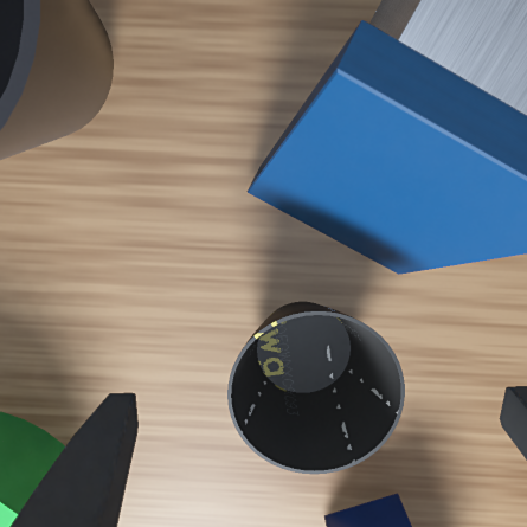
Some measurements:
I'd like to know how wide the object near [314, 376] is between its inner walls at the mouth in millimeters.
54

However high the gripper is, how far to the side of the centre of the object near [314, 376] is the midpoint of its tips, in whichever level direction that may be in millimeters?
9

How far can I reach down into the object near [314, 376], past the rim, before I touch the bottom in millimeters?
41

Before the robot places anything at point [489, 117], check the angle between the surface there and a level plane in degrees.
19

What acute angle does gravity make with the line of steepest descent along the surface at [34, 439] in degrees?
0

